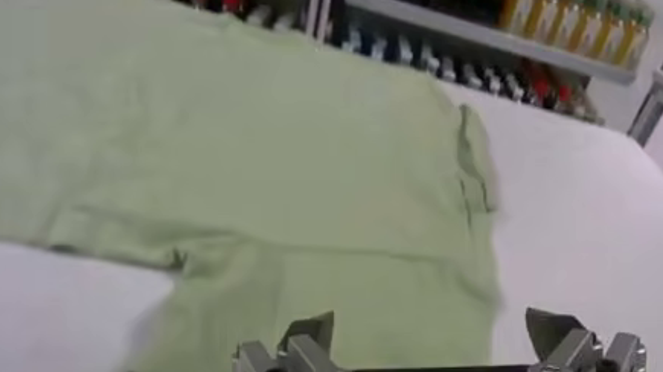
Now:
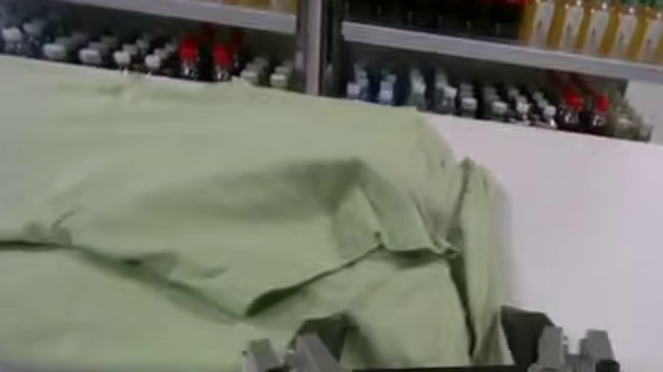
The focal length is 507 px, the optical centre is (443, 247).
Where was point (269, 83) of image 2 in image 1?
[270, 30]
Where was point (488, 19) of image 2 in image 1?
[474, 3]
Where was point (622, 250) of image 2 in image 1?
[543, 178]
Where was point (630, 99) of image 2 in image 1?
[589, 93]
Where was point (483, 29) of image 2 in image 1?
[470, 12]
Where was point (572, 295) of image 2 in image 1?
[507, 193]
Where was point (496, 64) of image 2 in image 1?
[476, 45]
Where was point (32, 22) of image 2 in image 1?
out of view
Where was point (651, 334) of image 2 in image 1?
[548, 218]
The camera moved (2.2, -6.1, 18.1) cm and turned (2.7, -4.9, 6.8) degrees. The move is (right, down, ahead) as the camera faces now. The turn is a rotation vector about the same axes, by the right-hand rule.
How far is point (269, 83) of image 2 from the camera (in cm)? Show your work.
Same point in image 1: (270, 30)
Lens distortion: small
With the camera's turn undone = (270, 30) rotated by (-2.7, 4.9, -6.8) degrees = (298, 81)
Shift in x = 298 − 269 = 29 px
Pixels from centre = 298 − 443 = -145 px
Depth = (focal length × move right − pixels from centre × move ahead) ÷ shift = (507 × 2.2 − (-145) × 18.1) ÷ 29 = (1115.4 − (-2624.5)) ÷ 29 = 3739.9 ÷ 29 = 129.0 cm
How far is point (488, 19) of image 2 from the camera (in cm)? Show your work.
Same point in image 1: (474, 3)
Lens distortion: small
With the camera's turn undone = (474, 3) rotated by (-2.7, 4.9, -6.8) degrees = (489, 26)
Shift in y = 26 − 19 = 7 px, too small to triangulate
Estimated depth ≈ 122.5 cm
